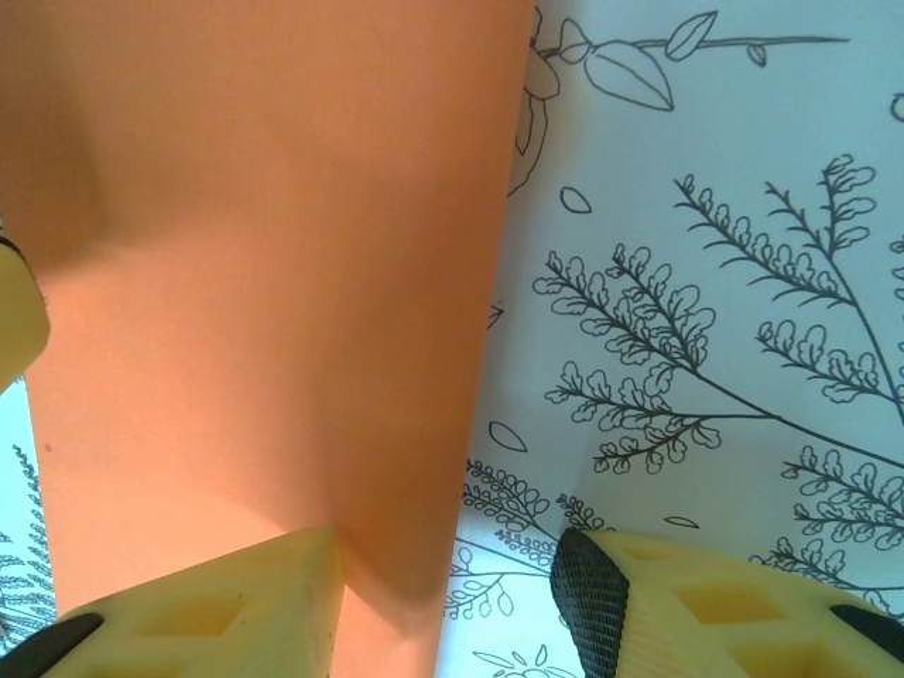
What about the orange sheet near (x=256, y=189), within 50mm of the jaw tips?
no
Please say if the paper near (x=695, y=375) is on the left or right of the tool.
right
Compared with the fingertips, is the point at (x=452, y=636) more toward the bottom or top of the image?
bottom
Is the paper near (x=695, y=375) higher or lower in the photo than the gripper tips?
higher
